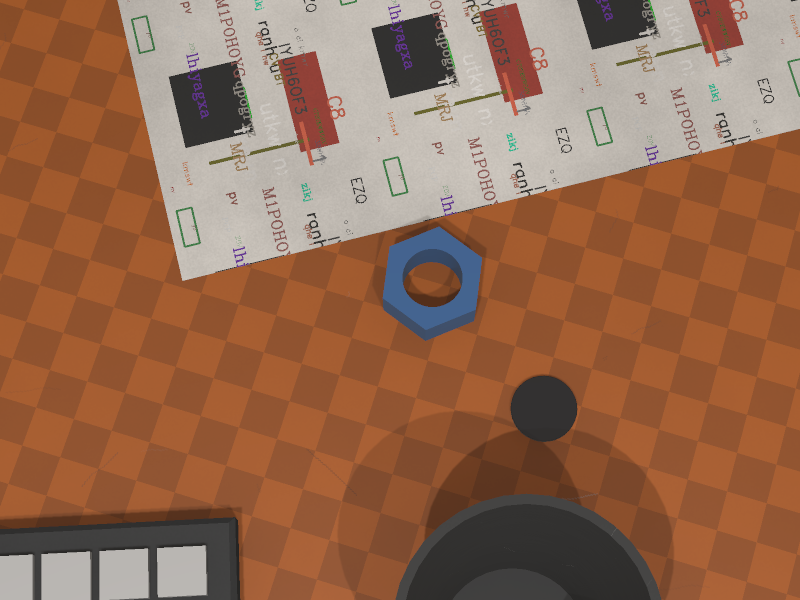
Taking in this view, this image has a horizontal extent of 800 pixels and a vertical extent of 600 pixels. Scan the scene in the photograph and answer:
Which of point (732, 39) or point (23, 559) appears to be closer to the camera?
point (23, 559)

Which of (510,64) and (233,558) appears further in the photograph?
(510,64)

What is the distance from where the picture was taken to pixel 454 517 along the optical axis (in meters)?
0.496

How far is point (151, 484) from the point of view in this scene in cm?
57.8

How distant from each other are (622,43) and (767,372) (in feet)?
0.430

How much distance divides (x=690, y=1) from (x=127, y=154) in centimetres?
21.3

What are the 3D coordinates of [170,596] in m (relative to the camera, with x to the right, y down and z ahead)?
(-0.075, 0.097, 0.552)

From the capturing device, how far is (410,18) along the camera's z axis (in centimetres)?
62.0

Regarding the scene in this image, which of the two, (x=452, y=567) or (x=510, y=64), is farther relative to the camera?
(x=510, y=64)

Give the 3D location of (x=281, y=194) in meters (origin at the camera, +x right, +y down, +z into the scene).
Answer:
(-0.042, -0.038, 0.603)

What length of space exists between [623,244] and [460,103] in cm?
7.8

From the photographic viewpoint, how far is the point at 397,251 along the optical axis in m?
0.580

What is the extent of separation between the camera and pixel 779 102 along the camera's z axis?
61.1 centimetres

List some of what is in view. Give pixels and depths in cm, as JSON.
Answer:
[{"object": "nut", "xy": [437, 252], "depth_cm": 58.4}]

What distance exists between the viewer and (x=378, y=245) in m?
0.599

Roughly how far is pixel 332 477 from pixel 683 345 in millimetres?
131

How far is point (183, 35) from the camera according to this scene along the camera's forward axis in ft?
2.029

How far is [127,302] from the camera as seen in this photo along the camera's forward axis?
1.948ft
